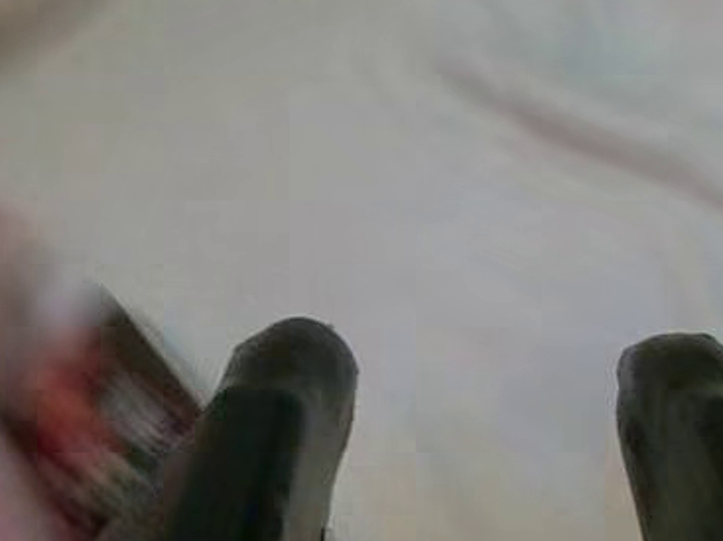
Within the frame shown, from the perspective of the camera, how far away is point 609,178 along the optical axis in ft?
0.74

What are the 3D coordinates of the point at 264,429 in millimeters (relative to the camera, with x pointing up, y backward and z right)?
(-14, -71, -8)

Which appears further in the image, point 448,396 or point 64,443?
point 64,443

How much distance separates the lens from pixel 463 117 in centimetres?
29.2

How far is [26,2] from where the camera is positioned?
38.02 inches

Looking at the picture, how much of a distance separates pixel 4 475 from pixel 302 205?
5.87 inches

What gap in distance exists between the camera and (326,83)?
1.286 feet

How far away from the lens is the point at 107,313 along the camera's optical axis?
310mm

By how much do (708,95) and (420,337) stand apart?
11.1 centimetres

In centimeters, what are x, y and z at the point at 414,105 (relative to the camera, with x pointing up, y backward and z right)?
(6.6, -32.0, 2.2)

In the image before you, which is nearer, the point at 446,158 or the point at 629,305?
the point at 629,305

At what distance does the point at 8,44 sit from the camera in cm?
98.2

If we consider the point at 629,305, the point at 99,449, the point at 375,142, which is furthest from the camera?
the point at 375,142

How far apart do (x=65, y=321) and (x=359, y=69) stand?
17.3cm

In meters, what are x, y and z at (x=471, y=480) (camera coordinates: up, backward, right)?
(-0.049, -0.181, 0.025)

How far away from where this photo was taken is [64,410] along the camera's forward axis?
10.67 inches

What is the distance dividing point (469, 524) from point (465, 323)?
57 mm

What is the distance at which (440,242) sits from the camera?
0.24 meters

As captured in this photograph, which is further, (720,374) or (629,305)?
(629,305)

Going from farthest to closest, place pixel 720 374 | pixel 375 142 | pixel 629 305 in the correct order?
pixel 375 142 > pixel 629 305 > pixel 720 374

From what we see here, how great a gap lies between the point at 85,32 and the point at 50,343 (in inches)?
26.47

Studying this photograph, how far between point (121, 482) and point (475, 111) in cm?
17.2

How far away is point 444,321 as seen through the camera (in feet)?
0.71
